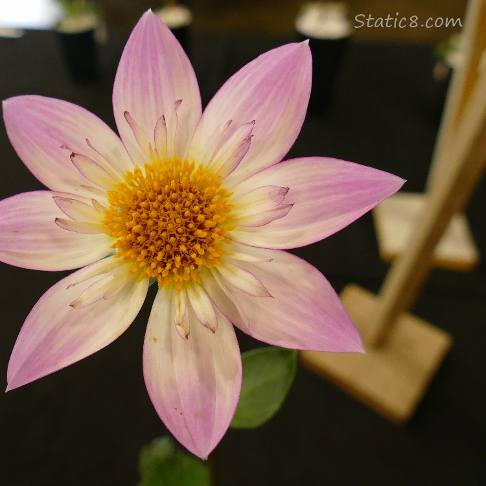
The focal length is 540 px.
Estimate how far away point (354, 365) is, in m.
0.330
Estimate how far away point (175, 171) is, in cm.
12.3
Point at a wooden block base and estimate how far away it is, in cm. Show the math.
Pixel: (384, 363)
Edges: (303, 351), (435, 372)
Size in the image = √((435 − 303)² + (372 − 351)²) = 134 px
True size ≈ 8.2 cm
Distance = focal length × true size ÷ size in the image = 540 × 8.2 ÷ 134 = 33.0 cm
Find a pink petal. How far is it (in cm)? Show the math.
Pixel: (192, 377)
Edges: (166, 289), (211, 450)
Size in the image = √((211 − 166)² + (450 − 289)²) = 167 px
True size ≈ 3.5 cm
Distance = focal length × true size ÷ size in the image = 540 × 3.5 ÷ 167 = 11.3 cm
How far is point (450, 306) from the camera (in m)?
0.356
